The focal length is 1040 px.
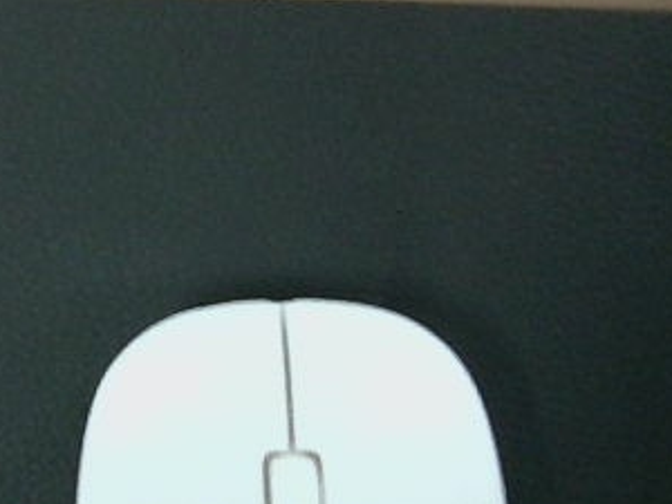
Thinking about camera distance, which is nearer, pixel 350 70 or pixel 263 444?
pixel 263 444

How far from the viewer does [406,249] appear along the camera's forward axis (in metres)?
0.159

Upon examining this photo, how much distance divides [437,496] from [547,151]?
0.187 ft

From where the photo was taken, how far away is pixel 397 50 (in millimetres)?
160

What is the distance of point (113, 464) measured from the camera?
12.9 centimetres

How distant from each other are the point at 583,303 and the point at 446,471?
4.0cm

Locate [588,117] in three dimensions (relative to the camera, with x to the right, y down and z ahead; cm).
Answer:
(3.7, -2.0, 16.3)

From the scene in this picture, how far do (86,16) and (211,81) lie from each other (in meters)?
0.021

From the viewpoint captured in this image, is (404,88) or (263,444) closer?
(263,444)

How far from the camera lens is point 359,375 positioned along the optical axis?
13.7 centimetres

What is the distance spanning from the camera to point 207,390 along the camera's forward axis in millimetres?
133

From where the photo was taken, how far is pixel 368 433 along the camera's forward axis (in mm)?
135

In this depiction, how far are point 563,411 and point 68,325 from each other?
0.248 feet

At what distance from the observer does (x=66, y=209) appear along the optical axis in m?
0.153

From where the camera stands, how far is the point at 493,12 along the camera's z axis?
16.2cm

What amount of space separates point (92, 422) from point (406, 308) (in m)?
0.052

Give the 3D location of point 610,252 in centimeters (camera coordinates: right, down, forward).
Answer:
(4.1, 0.0, 16.3)

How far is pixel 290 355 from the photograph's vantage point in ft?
0.447

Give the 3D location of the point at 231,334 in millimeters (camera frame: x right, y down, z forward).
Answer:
(-14, 11, 136)

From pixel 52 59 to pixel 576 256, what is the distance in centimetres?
8.4

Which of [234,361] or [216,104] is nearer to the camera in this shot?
[234,361]
